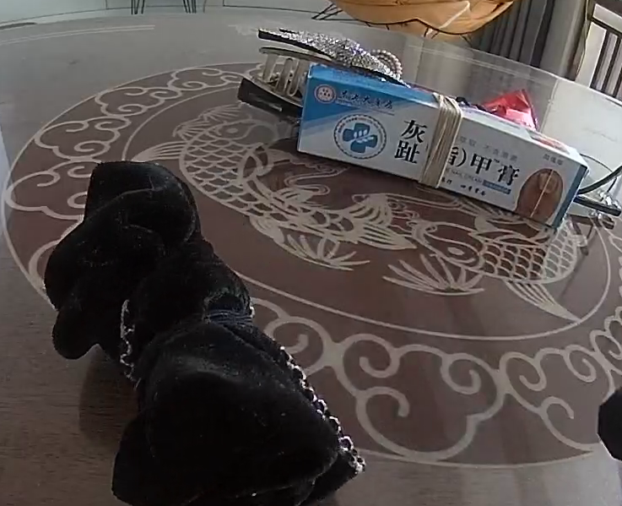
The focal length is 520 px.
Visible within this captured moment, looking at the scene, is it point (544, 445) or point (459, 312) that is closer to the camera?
point (544, 445)

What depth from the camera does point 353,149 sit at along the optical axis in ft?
0.821

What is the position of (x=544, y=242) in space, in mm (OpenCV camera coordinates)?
(118, -12, 247)

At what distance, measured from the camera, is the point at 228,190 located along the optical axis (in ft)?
0.737

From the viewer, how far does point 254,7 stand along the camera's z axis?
258.8cm

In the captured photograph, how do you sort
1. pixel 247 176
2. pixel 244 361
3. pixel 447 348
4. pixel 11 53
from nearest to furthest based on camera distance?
pixel 244 361
pixel 447 348
pixel 247 176
pixel 11 53

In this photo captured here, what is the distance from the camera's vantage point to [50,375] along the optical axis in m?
0.133

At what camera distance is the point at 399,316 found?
178mm

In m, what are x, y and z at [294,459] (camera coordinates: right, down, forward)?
(-0.002, 0.041, 0.099)

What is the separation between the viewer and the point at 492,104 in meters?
0.333

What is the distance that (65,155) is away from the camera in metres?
0.237

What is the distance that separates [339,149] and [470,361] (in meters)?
0.125

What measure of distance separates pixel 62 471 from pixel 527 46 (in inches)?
109.60

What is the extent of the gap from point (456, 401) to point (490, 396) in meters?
0.014

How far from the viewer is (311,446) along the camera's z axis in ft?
0.327

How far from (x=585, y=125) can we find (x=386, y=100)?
1.120 feet

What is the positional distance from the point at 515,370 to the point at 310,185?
120 mm

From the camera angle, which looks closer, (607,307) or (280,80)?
(607,307)

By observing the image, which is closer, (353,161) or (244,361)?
(244,361)

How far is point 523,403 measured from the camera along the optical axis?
159 mm

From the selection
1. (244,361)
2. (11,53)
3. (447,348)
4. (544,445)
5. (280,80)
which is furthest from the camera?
(11,53)

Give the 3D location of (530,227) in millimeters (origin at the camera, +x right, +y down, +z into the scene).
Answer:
(113, -19, 254)

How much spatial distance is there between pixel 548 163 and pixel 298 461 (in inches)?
8.09
